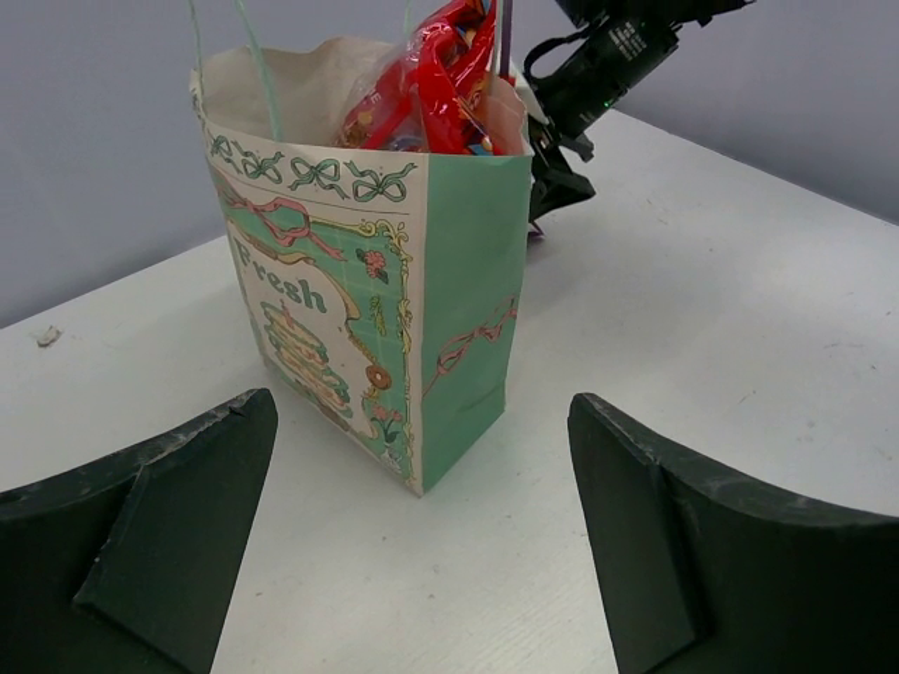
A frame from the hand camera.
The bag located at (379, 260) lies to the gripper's left.
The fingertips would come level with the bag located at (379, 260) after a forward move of 13.3 centimetres.
